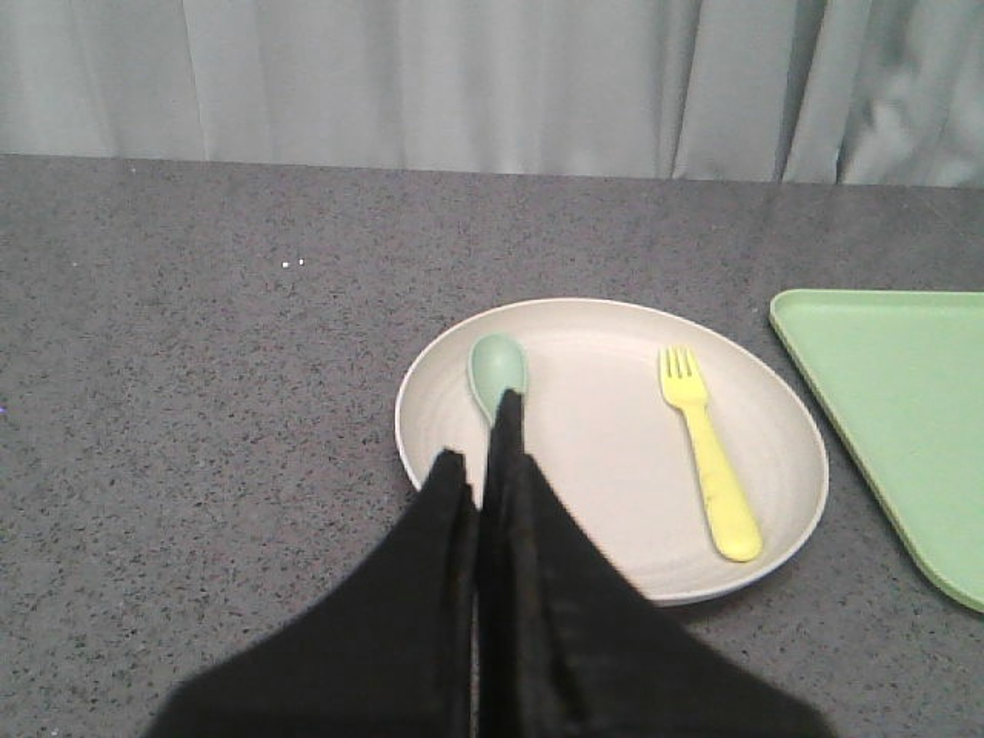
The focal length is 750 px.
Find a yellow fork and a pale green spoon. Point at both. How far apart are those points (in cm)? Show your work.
Yellow fork: pixel (708, 455), depth ≈ 40.9 cm
Pale green spoon: pixel (498, 369), depth ≈ 44.7 cm
Gap across the image ≈ 12.1 cm
Depth gap = 44.7 − 40.9 = 3.8 cm
Straight-line distance = √(gap across the image² + depth gap²) = √(12.1² + 3.8²) = 12.7 cm
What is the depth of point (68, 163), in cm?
69.2
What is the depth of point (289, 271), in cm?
56.3
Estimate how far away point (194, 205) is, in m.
0.638
